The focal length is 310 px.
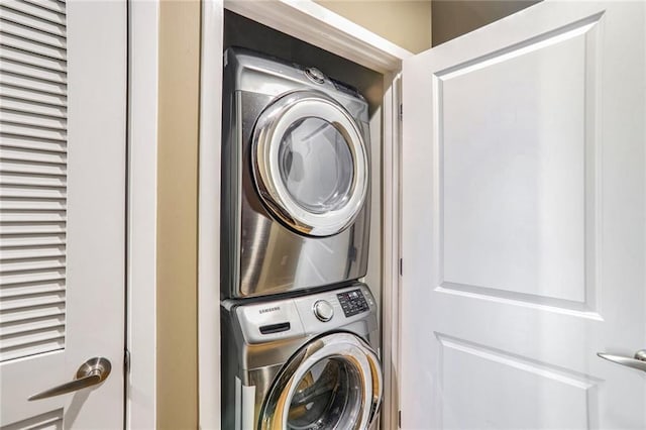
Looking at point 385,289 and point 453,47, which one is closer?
point 453,47

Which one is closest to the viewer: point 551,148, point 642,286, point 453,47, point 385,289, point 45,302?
point 45,302

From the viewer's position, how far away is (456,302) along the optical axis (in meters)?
1.26

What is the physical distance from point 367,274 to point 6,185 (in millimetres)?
1378

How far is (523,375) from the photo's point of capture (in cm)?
109

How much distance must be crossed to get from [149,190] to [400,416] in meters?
1.45

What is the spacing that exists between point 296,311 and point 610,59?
4.23ft

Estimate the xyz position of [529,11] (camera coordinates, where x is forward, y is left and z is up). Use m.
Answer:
(1.08, -0.72, 0.71)

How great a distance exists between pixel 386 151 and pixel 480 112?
448mm

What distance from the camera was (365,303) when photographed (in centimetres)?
140

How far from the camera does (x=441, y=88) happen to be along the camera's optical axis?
4.32 ft

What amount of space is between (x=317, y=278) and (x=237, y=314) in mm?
349

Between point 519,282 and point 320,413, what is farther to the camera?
point 320,413

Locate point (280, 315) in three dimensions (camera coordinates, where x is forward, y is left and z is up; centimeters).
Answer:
(113, 16, -37)

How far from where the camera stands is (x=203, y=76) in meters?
0.92

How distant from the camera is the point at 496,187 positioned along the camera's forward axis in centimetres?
116

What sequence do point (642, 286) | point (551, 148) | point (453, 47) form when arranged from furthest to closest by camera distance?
point (453, 47)
point (551, 148)
point (642, 286)

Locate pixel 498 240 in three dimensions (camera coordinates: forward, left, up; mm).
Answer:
(1148, -647, -95)

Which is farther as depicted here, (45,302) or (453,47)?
(453,47)

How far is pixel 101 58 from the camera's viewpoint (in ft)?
2.56

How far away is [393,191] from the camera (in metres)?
1.49

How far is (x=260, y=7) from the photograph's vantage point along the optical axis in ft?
3.39

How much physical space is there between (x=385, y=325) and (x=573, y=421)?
73cm
